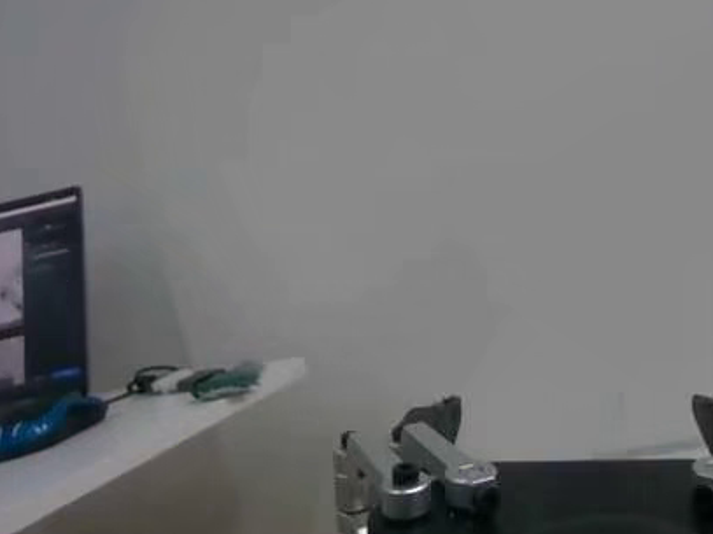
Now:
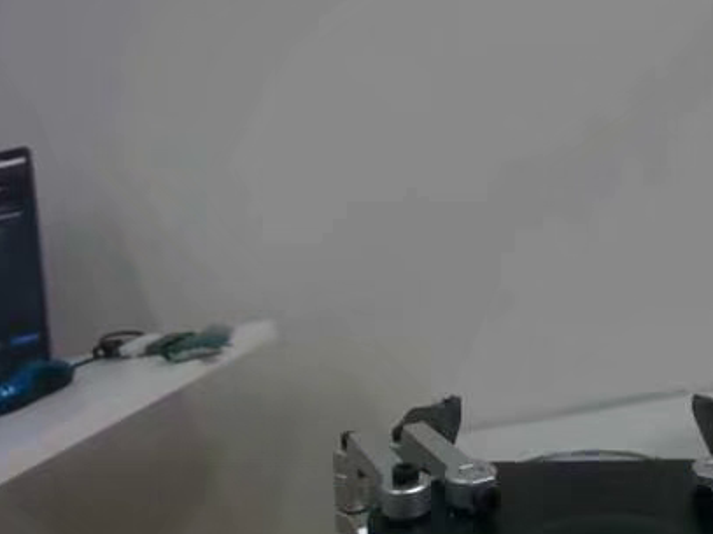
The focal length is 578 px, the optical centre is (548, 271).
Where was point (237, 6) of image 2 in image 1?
[279, 49]
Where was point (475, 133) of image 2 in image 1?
[507, 172]
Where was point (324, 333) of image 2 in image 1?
[354, 371]
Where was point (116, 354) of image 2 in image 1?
[149, 390]
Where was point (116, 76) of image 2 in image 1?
[163, 117]
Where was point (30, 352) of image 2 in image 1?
[68, 387]
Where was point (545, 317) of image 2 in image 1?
[577, 358]
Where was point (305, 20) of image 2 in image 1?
[343, 62]
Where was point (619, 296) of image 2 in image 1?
[653, 337]
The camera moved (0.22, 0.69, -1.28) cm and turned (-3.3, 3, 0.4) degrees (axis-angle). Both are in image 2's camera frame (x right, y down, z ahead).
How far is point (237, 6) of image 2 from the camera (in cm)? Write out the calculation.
Same point in image 1: (279, 49)
Lens distortion: small
Without the rotation = (279, 49) rotated by (3.3, -3, -0.4) degrees = (232, 5)
Shift in x = 232 - 237 = -5 px, too small to triangulate
Depth ≈ 66.5 cm
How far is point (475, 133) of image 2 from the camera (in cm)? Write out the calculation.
Same point in image 1: (507, 172)
Lens distortion: small
Without the rotation = (507, 172) rotated by (3.3, -3, -0.4) degrees = (475, 137)
Shift in y = 137 - 133 = 4 px, too small to triangulate
Depth ≈ 67.5 cm
